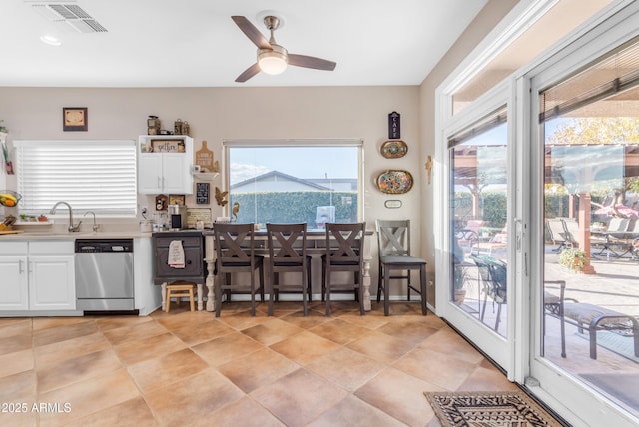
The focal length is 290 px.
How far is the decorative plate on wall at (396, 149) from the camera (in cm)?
379.1
